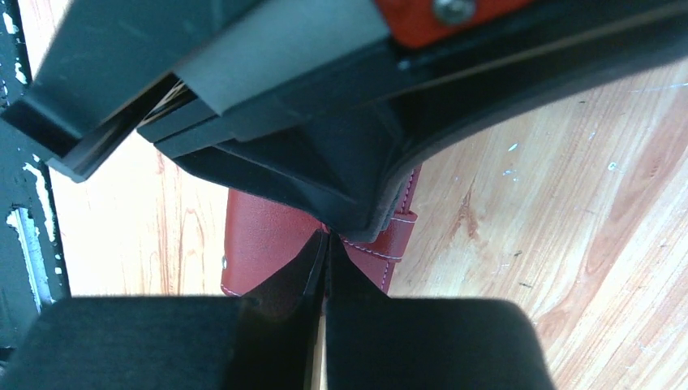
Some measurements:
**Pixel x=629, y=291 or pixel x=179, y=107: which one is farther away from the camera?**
Pixel x=629, y=291 is the more distant one.

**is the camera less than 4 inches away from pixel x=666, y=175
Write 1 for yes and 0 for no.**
0

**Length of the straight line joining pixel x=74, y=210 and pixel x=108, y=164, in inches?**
My estimate is 1.5 inches.

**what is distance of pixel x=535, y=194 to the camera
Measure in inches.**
About 5.8 inches from the camera.

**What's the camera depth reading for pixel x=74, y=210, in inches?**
About 7.1 inches from the camera.

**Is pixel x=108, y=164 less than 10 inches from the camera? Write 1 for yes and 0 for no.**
1

